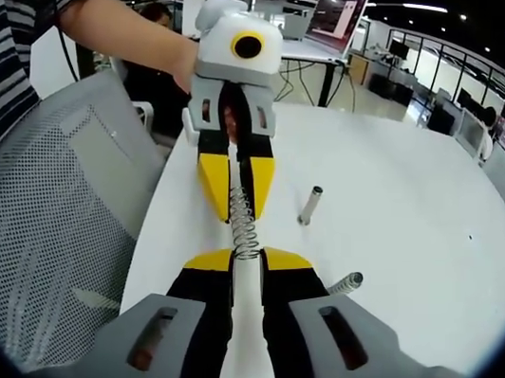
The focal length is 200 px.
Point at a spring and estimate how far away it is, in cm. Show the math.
Position in the image: (242, 220)
Opposite edges: (231, 224), (254, 221)
Size in pixels = √((254 − 231)² + (224 − 221)²) = 23 px
Real size ≈ 1.5 cm
Distance = focal length × real size ÷ size in pixels = 200 × 1.5 ÷ 23 = 13.0 cm
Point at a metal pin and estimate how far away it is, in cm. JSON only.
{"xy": [305, 217], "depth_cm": 22.9}
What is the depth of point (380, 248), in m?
0.201
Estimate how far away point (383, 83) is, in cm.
369.1
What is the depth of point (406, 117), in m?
3.098
